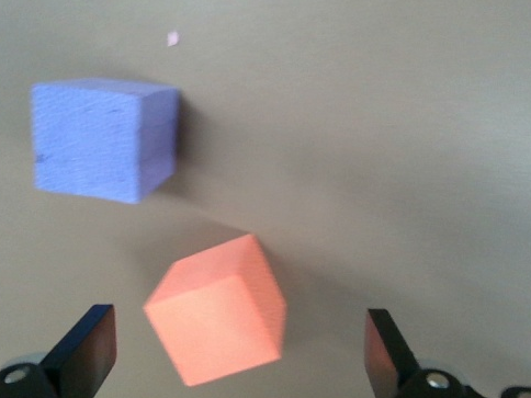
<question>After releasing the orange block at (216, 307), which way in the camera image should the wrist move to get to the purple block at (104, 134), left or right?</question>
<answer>left</answer>
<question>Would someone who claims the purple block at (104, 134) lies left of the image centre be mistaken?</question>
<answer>no</answer>
